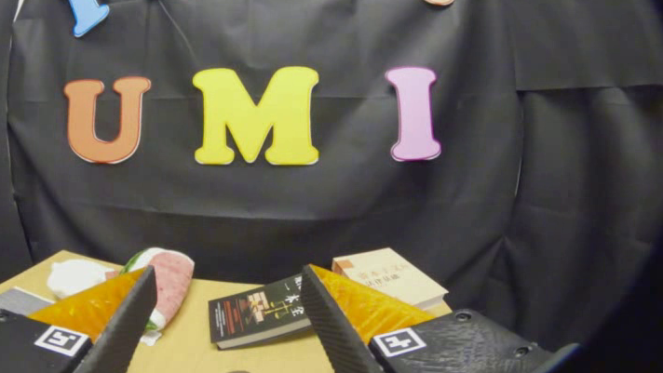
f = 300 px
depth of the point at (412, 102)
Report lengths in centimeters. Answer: I'd estimate 84 centimeters.
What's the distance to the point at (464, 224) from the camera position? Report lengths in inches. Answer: The point at (464, 224) sits about 37 inches away.
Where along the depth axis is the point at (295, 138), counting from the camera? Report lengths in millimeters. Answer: About 820 millimeters from the camera.
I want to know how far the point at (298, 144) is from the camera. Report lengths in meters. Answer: Looks like 0.82 meters.
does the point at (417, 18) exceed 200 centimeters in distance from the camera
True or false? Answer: false
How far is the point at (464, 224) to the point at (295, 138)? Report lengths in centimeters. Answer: It's about 66 centimeters.
